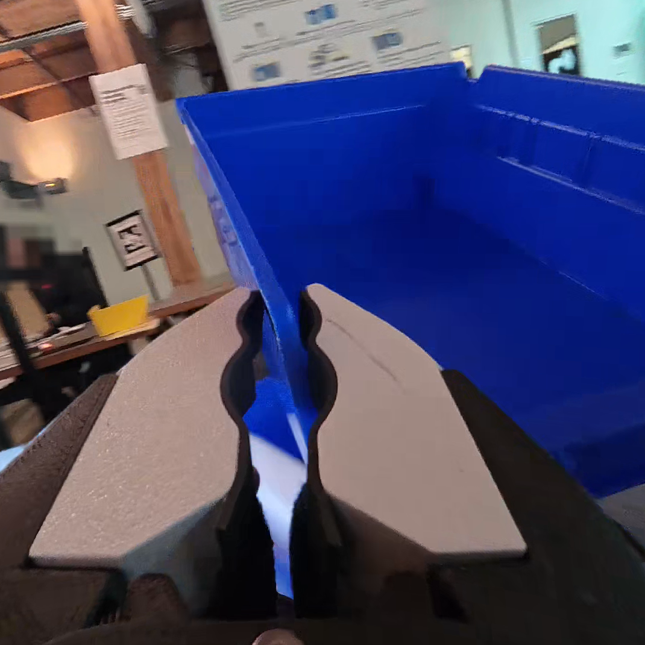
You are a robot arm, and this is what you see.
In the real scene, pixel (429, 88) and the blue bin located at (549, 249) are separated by one hundred forty-nine millimetres, point to point.
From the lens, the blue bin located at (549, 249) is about three hundred three millimetres away.
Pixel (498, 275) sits three hundred millimetres from the camera.
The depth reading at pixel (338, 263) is three hundred twenty-four millimetres.
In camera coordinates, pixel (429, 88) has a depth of three hundred fifty-eight millimetres.
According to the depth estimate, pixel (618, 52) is five thousand sixty-six millimetres from the camera.
